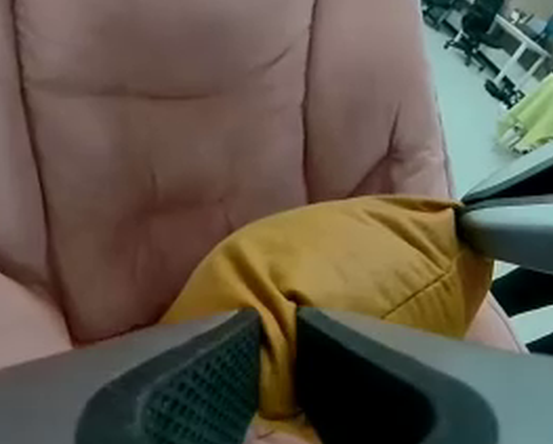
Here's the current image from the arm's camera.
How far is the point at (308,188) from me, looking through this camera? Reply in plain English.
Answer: Depth: 19 inches.
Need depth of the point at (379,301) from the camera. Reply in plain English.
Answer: 5 inches, roughly.
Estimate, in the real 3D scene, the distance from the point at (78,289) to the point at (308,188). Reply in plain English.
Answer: The distance is about 13 inches.
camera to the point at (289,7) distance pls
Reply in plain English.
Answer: Roughly 13 inches from the viewpoint.
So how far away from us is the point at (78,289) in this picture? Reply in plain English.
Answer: Looks like 13 inches.
